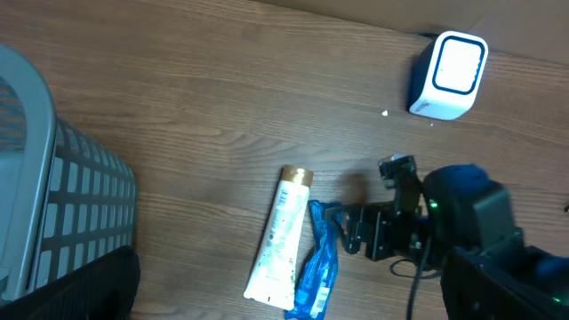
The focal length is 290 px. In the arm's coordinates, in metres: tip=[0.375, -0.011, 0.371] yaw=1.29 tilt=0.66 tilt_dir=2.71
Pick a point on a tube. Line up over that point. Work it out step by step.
Tube: pixel (269, 289)
Spot straight below the gripper: (257, 226)
Error right in the image ~ 0.019 m
Error up in the image ~ -0.092 m
Image right, in the arm's axes = (cos(yaw), sin(yaw)) = (cos(1.29), sin(1.29)) = (0.277, 0.961)
Image up, in the arm's axes = (-sin(yaw), cos(yaw)) = (-0.961, 0.277)
Move = error right * image right + error up * image up = 0.019 * (0.277, 0.961) + (-0.092) * (-0.961, 0.277) = (0.094, -0.007) m
Goal = tip + move = (0.375, -0.011) + (0.094, -0.007) = (0.469, -0.018) m
Length of the move = sqrt(0.094**2 + (-0.007)**2) = 0.094 m
Already lined up (within 0.02 m)? 0.094 >= 0.02, so no
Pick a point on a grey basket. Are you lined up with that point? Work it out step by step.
Grey basket: pixel (68, 182)
Spot straight below the gripper: (257, 226)
Error right in the image ~ -0.165 m
Error up in the image ~ 0.042 m
Image right, in the arm's axes = (cos(yaw), sin(yaw)) = (cos(1.29), sin(1.29)) = (0.277, 0.961)
Image up, in the arm's axes = (-sin(yaw), cos(yaw)) = (-0.961, 0.277)
Move = error right * image right + error up * image up = -0.165 * (0.277, 0.961) + 0.042 * (-0.961, 0.277) = (-0.086, -0.147) m
Goal = tip + move = (0.375, -0.011) + (-0.086, -0.147) = (0.289, -0.158) m
Length of the move = sqrt((-0.086)**2 + (-0.147)**2) = 0.170 m
Lined up (within 0.02 m)? 0.170 >= 0.02, so no
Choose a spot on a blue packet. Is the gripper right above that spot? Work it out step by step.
Blue packet: pixel (315, 287)
Spot straight below the gripper: (257, 226)
Error right in the image ~ 0.086 m
Error up in the image ~ -0.089 m
Image right, in the arm's axes = (cos(yaw), sin(yaw)) = (cos(1.29), sin(1.29)) = (0.277, 0.961)
Image up, in the arm's axes = (-sin(yaw), cos(yaw)) = (-0.961, 0.277)
Move = error right * image right + error up * image up = 0.086 * (0.277, 0.961) + (-0.089) * (-0.961, 0.277) = (0.109, 0.058) m
Goal = tip + move = (0.375, -0.011) + (0.109, 0.058) = (0.484, 0.047) m
Length of the move = sqrt(0.109**2 + 0.058**2) = 0.123 m
Lined up (within 0.02 m)? 0.123 >= 0.02, so no
